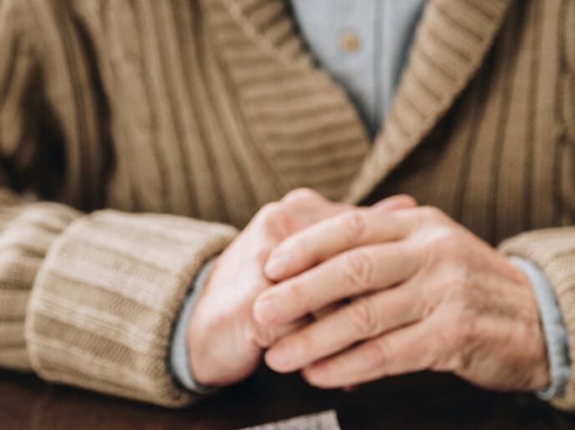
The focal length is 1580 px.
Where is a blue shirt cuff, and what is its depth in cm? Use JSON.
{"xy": [549, 329], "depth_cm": 91.5}
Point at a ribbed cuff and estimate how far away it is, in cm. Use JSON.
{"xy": [116, 300], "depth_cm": 94.4}
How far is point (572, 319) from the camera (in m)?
0.907
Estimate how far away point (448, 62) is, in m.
1.058
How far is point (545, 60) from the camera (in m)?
1.076
